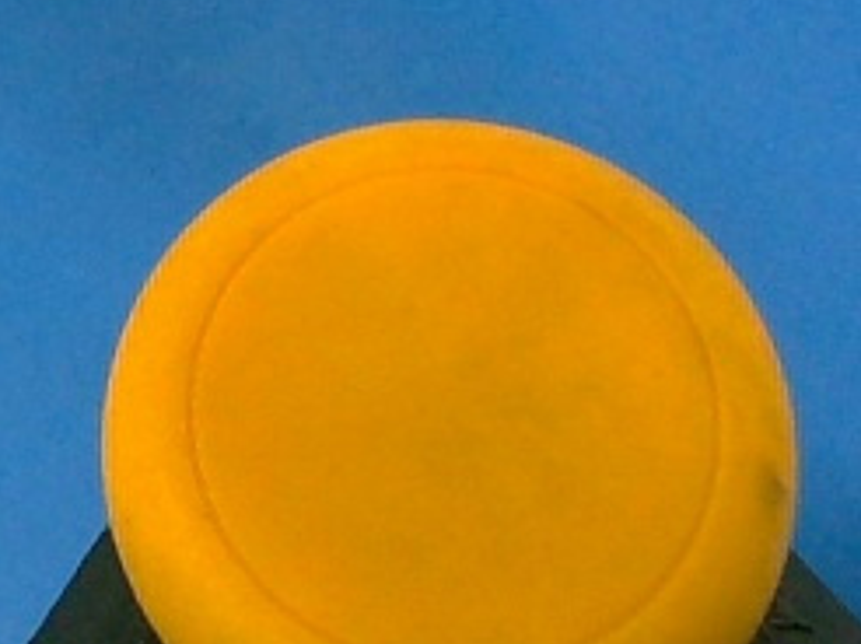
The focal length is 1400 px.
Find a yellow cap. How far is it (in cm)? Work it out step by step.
Position in the image: (449, 428)
Opposite edges: (106, 458), (792, 458)
Span in pixels = 792 - 106 = 686 px
Physical span: about 3.8 cm
Depth = focal length * physical span / span in pixels = 1400 * 3.8 / 686 = 7.8 cm
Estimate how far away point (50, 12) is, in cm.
22.6
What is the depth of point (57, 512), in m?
0.181
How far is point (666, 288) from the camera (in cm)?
8.0
